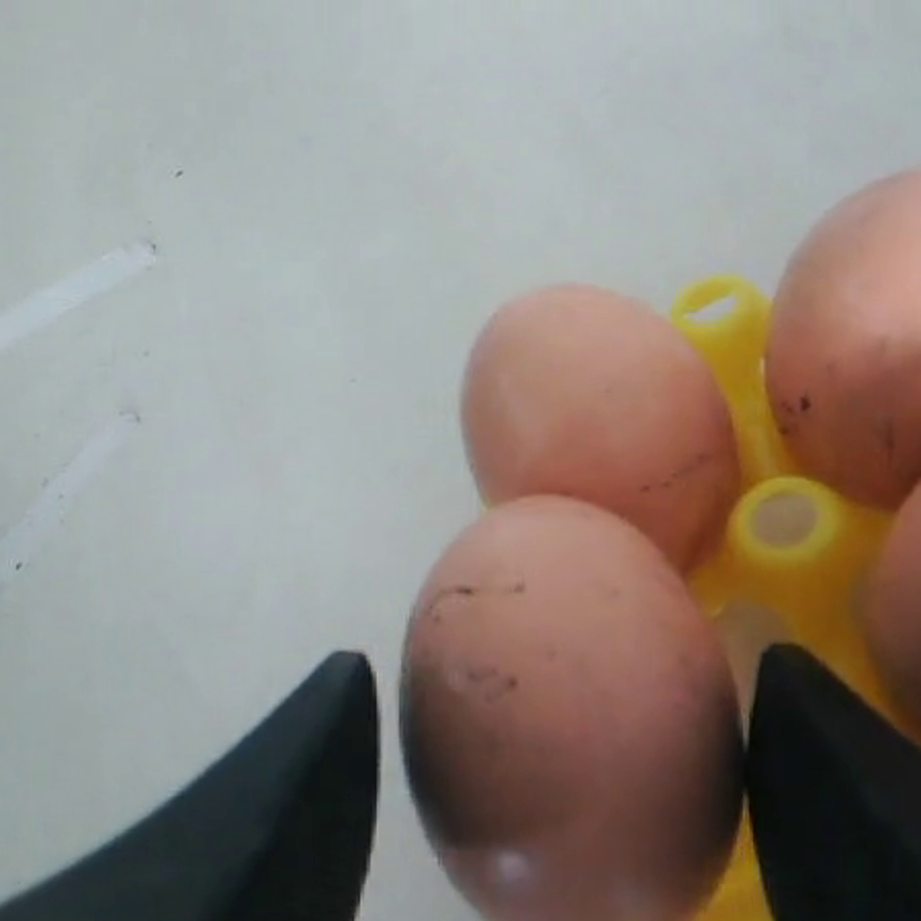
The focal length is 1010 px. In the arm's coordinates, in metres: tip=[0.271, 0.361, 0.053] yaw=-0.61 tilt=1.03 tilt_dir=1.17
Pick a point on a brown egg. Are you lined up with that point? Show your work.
Brown egg: at (572, 760)
Where the gripper would land, going straight down: (569, 716)
Error right in the picture ≈ 0.005 m
Error up in the picture ≈ -0.010 m
Picture right, in the arm's axes = (cos(yaw), sin(yaw)) = (cos(-0.61), sin(-0.61)) = (0.820, -0.573)
Picture up, in the arm's axes = (-sin(yaw), cos(yaw)) = (0.573, 0.820)
Move = error right × picture right + error up × picture up = 0.005 × (0.820, -0.573) + (-0.010) × (0.573, 0.820) = (-0.002, -0.011) m
Target = tip + move = (0.271, 0.361) + (-0.002, -0.011) = (0.269, 0.350) m
Distance to move = √((-0.002)² + (-0.011)²) = 0.011 m
Lined up (within 0.02 m)? 0.011 < 0.02, so yes
